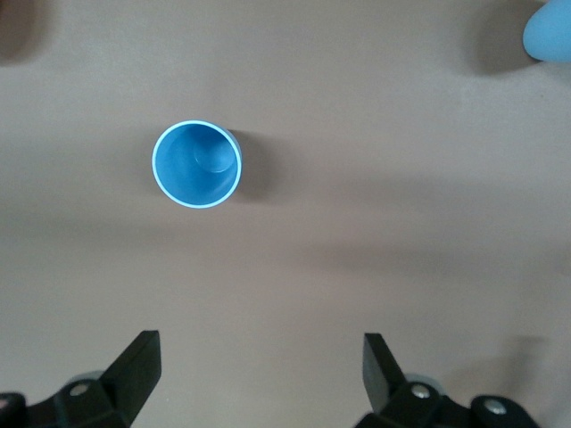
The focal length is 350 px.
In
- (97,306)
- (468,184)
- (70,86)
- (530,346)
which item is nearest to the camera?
(70,86)

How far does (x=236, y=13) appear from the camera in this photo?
0.37m

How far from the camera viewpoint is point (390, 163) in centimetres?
41.6

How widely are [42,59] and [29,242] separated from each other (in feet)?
0.73

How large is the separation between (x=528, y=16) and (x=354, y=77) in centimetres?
19.8

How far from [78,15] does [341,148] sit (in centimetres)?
32.0

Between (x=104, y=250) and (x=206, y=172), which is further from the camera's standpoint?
(x=104, y=250)

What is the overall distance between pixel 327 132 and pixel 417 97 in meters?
0.11

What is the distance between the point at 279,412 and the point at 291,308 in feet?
0.61

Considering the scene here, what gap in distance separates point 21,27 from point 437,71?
1.495 feet

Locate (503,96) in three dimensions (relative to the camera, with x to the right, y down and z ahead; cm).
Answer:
(25.0, -13.8, 39.7)

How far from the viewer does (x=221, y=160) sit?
41.1 centimetres

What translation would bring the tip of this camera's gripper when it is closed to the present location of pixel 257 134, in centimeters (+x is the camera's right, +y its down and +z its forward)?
(-2.5, -15.5, 24.0)

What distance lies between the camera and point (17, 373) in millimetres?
496

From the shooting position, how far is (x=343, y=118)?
1.312 feet

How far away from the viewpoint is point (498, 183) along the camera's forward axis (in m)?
0.43

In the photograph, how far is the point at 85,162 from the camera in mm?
410

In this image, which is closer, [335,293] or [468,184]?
[468,184]

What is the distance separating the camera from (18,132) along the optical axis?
0.40 m

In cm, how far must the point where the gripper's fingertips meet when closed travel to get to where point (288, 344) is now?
34.9

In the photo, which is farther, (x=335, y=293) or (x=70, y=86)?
(x=335, y=293)

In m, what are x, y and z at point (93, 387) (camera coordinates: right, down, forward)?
(-0.062, 0.055, 0.108)

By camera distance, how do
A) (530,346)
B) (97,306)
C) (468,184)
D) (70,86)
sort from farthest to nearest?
(530,346) → (97,306) → (468,184) → (70,86)

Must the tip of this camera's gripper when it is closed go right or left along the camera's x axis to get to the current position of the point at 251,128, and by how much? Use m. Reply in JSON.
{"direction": "left", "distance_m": 0.032}

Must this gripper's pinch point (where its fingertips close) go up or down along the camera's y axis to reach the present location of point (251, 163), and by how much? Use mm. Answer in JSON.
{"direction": "up", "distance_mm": 122}

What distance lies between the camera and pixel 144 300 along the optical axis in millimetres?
465

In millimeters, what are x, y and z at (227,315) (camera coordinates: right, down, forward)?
(-82, 137, 474)
